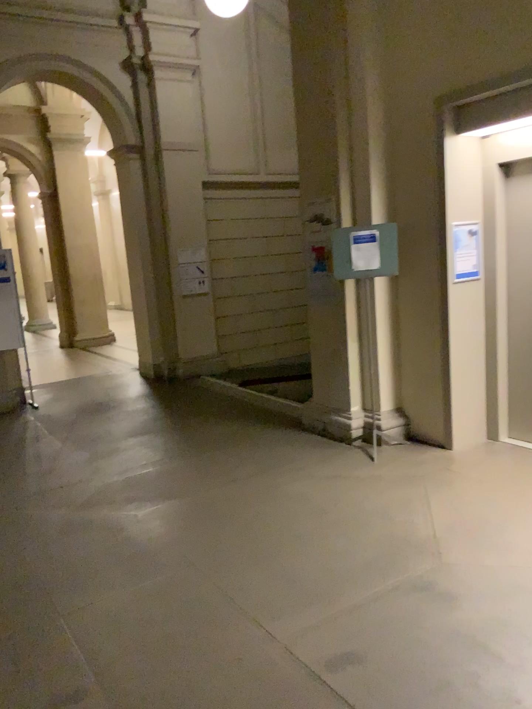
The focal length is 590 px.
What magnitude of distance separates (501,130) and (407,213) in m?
0.89

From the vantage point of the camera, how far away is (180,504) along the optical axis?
4.02 metres

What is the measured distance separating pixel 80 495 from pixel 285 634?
7.31 feet

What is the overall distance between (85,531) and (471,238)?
3500 mm

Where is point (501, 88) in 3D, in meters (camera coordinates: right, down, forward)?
(1.59, -1.73, 3.94)

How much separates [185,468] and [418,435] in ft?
6.43

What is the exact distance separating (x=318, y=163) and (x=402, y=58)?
3.30 ft

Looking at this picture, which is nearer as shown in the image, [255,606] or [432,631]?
[432,631]

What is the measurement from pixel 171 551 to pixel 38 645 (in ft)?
2.96

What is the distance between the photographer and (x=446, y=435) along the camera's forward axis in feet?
15.5

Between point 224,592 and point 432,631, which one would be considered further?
point 224,592

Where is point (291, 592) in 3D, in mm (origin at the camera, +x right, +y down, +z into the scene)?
(128, 1206, 2881)

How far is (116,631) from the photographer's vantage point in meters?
2.69

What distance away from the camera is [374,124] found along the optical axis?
4719mm

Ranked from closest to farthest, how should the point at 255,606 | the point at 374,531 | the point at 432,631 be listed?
the point at 432,631
the point at 255,606
the point at 374,531

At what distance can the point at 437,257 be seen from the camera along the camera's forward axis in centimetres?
452

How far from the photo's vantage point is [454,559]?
120 inches

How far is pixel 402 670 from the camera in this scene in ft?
7.58

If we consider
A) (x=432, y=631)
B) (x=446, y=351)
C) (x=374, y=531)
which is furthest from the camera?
(x=446, y=351)

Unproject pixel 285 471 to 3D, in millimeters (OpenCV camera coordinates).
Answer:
(158, 954, 4516)

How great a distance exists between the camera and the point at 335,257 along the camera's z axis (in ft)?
16.0

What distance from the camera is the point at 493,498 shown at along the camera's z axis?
3721 mm
